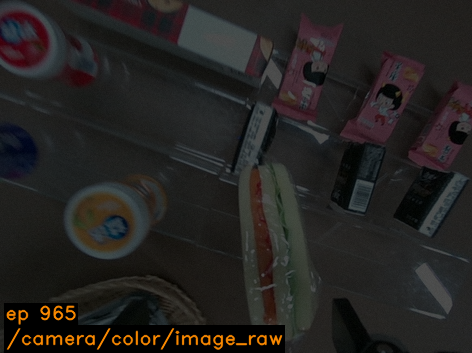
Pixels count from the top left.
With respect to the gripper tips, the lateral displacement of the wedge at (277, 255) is 2.1 cm right.
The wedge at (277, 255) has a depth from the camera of 24.8 cm.
